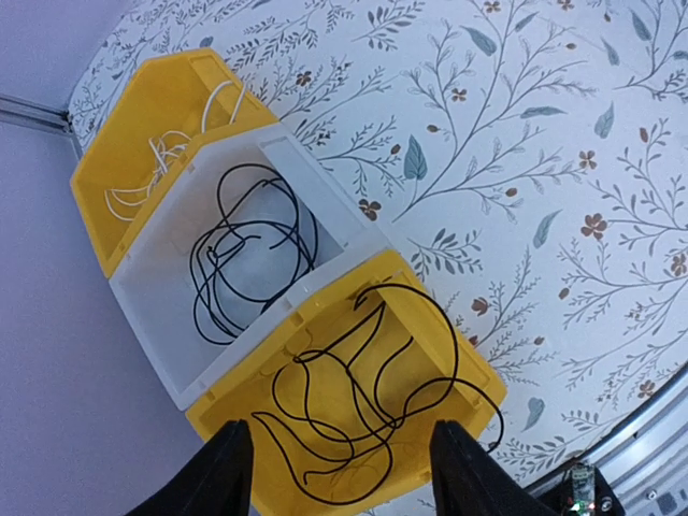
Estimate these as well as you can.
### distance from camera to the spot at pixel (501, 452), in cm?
22.8 centimetres.

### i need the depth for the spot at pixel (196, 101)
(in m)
0.310 metres.

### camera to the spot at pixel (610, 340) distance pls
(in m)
0.203 metres.

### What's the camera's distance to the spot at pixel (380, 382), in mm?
256 millimetres.

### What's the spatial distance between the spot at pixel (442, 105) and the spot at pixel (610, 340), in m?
0.206 metres.

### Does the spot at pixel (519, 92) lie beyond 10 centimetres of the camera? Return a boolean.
True

